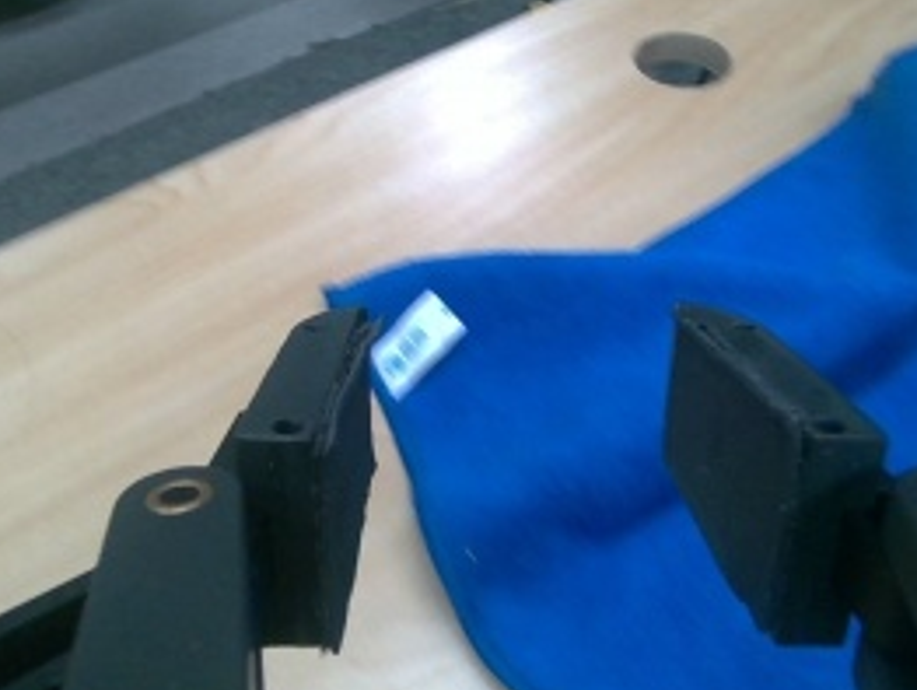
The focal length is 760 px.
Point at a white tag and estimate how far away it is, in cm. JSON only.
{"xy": [428, 330], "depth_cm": 27.2}
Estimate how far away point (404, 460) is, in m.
0.25
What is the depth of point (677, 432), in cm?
9.9
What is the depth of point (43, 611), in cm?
6.4
